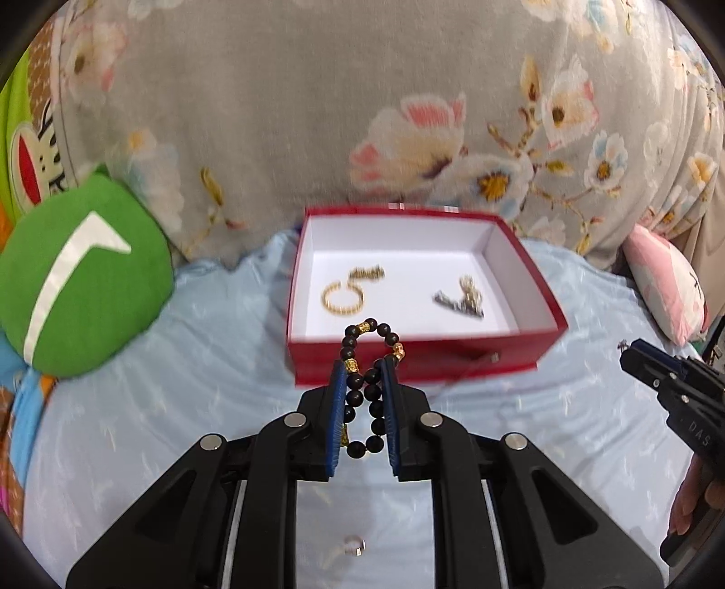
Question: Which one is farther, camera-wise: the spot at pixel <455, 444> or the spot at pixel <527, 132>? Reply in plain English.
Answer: The spot at pixel <527, 132> sits farther back.

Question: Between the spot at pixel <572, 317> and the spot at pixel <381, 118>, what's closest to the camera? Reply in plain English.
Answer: I'd say the spot at pixel <381, 118>.

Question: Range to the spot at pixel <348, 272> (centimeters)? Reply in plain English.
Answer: That's 44.3cm.

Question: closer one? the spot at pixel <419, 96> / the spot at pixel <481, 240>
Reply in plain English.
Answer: The spot at pixel <419, 96> sits closer.

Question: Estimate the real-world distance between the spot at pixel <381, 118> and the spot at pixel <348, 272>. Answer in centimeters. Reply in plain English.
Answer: Approximately 24.4cm.

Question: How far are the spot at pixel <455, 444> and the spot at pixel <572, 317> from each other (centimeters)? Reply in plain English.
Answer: That's roughly 51.0cm.

